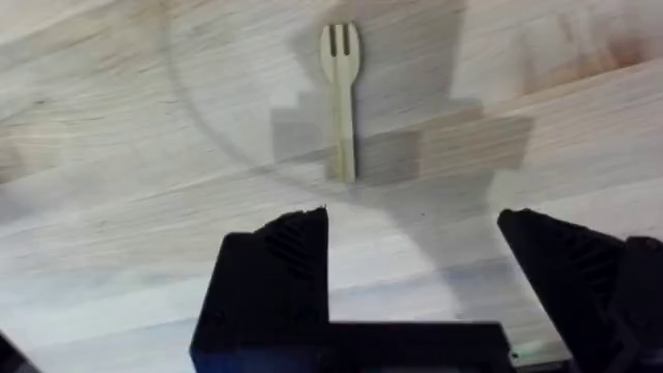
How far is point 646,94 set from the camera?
10.01 inches

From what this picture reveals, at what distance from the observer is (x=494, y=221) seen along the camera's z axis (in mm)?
308

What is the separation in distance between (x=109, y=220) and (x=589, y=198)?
1.304 feet

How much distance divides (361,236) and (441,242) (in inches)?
2.72

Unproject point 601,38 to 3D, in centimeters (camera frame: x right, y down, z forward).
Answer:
(17.4, -9.6, 24.0)

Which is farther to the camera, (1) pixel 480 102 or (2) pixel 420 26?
(1) pixel 480 102

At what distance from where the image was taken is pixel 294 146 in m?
0.287

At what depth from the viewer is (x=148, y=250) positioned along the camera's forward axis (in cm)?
34.4

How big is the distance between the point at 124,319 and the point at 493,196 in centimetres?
37.5

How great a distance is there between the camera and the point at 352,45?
0.818 ft

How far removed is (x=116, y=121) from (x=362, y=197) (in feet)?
0.647

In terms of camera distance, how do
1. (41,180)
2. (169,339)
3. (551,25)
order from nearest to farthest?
(551,25)
(41,180)
(169,339)

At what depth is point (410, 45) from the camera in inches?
9.79

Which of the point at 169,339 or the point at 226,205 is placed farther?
the point at 169,339

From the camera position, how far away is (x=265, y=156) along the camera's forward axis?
0.293m

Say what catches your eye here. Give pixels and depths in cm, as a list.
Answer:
- fork (341, 98): 26.7 cm

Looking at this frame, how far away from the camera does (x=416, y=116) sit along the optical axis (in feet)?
0.888

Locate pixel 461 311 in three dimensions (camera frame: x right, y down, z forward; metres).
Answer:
(0.126, 0.115, 0.359)
